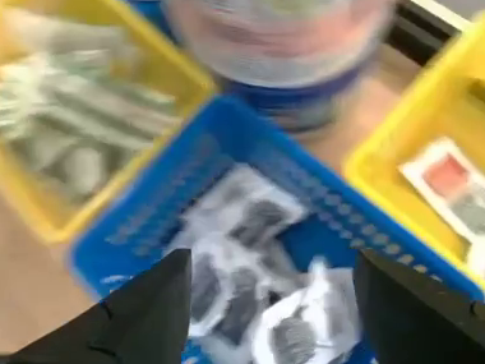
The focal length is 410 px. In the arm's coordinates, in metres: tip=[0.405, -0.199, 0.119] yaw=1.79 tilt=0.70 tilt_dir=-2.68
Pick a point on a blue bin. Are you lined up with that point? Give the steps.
Blue bin: at (206, 142)
Going straight down, the gripper lands at: (299, 290)
Error right in the picture ≈ -0.045 m
Error up in the picture ≈ 0.076 m
Picture right, in the arm's axes = (cos(yaw), sin(yaw)) = (cos(1.79), sin(1.79)) = (-0.217, 0.976)
Picture up, in the arm's axes = (-sin(yaw), cos(yaw)) = (-0.976, -0.217)
Move = error right × picture right + error up × picture up = -0.045 × (-0.217, 0.976) + 0.076 × (-0.976, -0.217) = (-0.064, -0.060) m
New position = tip + move = (0.405, -0.199) + (-0.064, -0.060) = (0.341, -0.259) m
Distance to move = √((-0.064)² + (-0.060)²) = 0.088 m
Lined up (within 0.02 m)? 0.088 ≥ 0.02, so no
